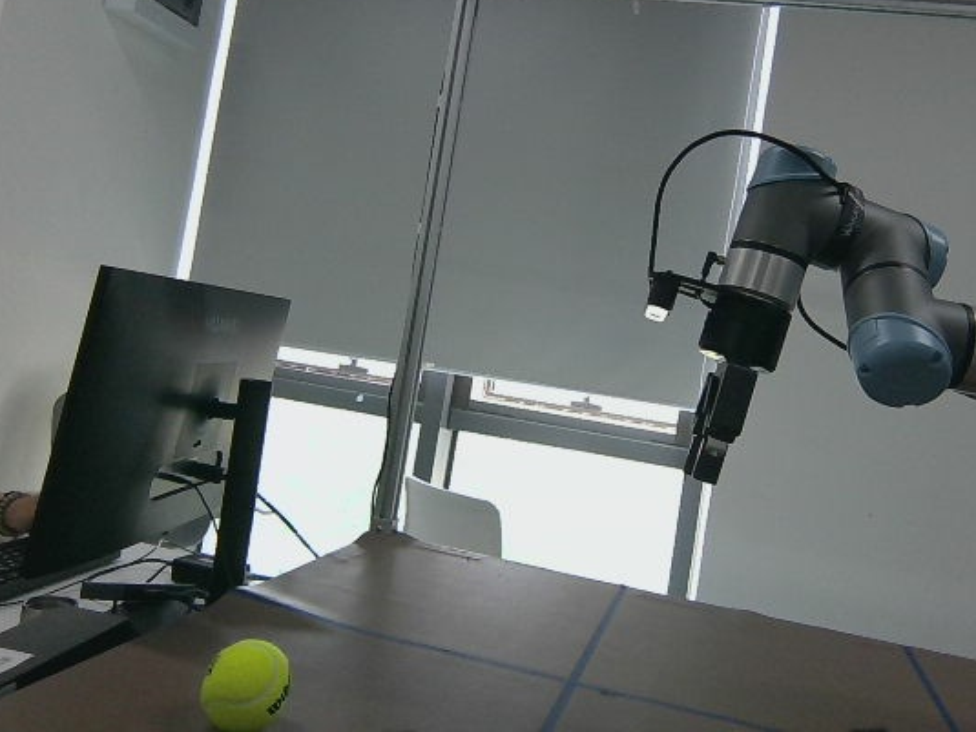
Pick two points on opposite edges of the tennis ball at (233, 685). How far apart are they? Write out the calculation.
Physical span: about 6.5 cm
Edges: (201, 685), (289, 685)
Span in the image = 289 - 201 = 88 px
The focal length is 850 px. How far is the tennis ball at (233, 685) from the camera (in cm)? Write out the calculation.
Depth = focal length * physical span / span in the image = 850 * 6.5 / 88 = 62.8 cm
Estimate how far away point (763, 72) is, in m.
2.492
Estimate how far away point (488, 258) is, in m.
2.616
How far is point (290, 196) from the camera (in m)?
2.690
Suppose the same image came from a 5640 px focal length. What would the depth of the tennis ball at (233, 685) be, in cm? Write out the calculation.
Depth = focal length * physical span / span in the image = 5640 * 6.5 / 88 = 416.6 cm
